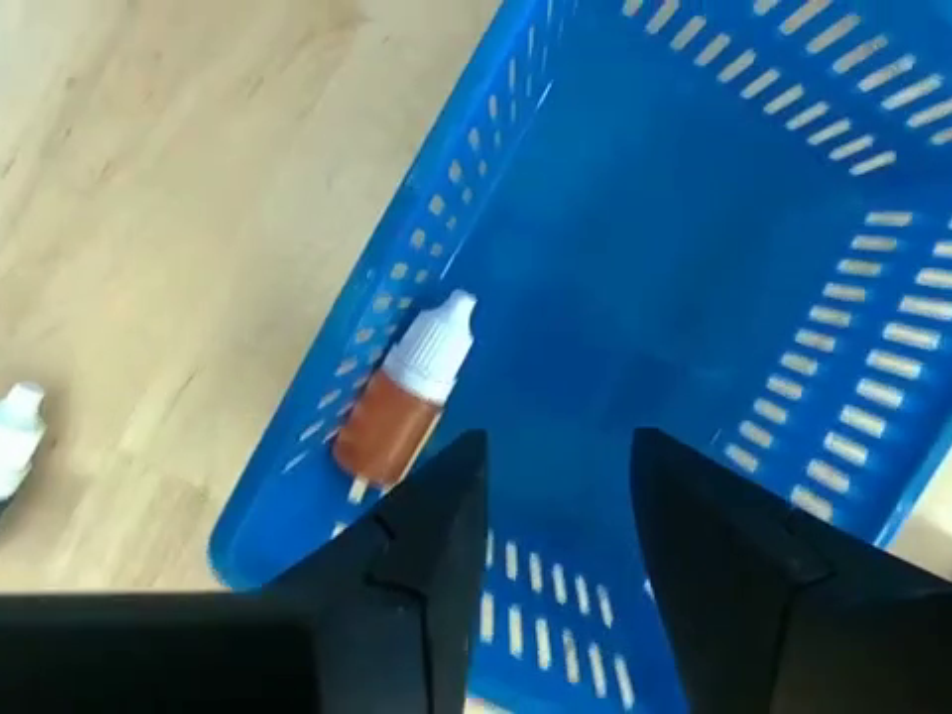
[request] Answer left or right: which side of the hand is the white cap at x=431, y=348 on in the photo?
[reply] Left.
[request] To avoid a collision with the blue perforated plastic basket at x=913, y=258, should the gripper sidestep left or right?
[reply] Left.
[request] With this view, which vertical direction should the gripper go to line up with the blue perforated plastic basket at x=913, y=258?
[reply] Up.
